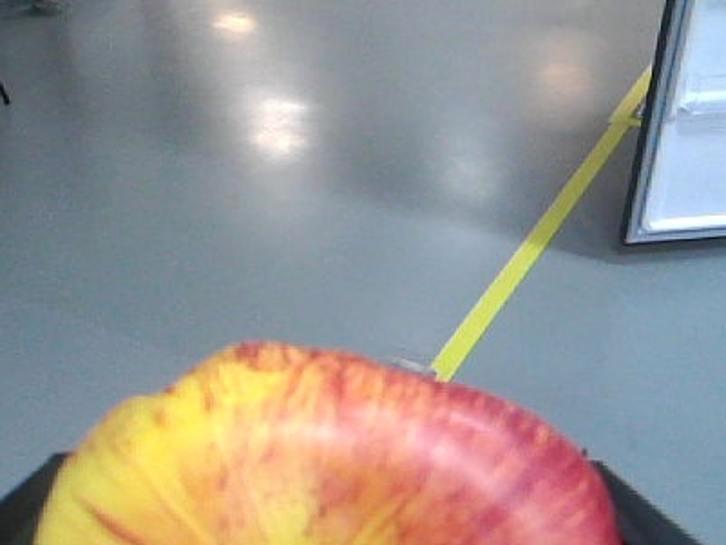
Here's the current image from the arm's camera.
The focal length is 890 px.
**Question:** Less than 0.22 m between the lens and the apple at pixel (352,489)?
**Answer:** Yes

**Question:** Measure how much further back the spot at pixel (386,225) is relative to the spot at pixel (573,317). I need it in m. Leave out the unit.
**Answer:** 0.35

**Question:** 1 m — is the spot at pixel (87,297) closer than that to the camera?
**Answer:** No

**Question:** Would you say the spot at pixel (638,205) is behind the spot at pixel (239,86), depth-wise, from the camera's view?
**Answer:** No

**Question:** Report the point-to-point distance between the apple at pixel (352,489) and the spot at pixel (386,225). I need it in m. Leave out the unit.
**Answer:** 2.28

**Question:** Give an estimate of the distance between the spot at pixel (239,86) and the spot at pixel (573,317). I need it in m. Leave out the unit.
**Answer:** 1.66

